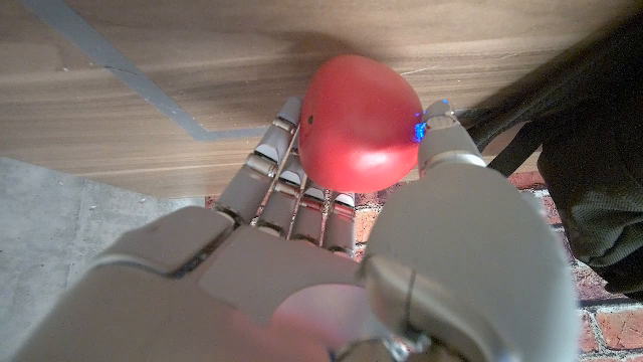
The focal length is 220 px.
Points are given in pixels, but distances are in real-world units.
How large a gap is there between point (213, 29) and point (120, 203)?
0.388m

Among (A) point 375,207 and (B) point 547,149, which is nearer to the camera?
(B) point 547,149

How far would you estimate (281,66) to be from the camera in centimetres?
14.8

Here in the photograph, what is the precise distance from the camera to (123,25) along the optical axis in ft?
0.377

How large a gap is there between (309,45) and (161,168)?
27.6cm

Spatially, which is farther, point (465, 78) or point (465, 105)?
point (465, 105)

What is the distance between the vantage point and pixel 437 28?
129 mm

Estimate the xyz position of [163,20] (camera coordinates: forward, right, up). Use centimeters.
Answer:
(11.4, -8.3, 7.9)

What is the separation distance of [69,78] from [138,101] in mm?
35

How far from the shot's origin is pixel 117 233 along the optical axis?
36.1 centimetres

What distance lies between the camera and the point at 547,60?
0.526 ft

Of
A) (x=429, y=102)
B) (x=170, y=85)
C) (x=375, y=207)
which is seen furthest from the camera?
(x=375, y=207)

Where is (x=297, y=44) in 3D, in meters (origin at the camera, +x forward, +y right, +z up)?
(0.132, -0.016, 0.079)

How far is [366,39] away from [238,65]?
82 mm

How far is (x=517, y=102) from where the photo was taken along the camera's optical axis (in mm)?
206

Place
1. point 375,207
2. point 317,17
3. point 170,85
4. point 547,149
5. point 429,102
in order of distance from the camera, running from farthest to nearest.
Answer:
1. point 375,207
2. point 547,149
3. point 429,102
4. point 170,85
5. point 317,17

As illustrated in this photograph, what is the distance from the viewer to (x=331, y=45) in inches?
5.31

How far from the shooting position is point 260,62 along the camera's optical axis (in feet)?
0.471

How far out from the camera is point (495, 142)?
0.875 ft

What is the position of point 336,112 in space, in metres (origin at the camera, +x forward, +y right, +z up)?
(0.106, 0.005, 0.033)

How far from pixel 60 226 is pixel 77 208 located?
0.090ft

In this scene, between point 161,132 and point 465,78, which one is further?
point 161,132

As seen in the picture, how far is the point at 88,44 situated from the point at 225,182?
26.8cm
